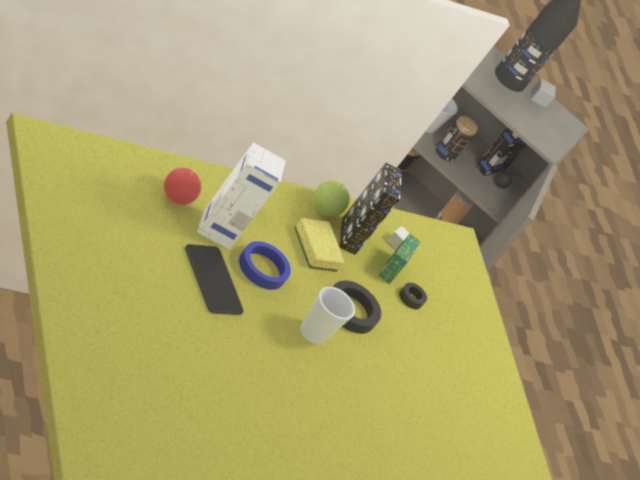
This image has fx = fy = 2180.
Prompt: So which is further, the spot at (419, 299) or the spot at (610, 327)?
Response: spot at (610, 327)

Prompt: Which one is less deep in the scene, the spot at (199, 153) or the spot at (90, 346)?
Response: spot at (90, 346)

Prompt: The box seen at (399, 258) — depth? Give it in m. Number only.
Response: 4.28

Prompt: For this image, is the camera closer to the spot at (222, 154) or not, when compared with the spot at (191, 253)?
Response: No

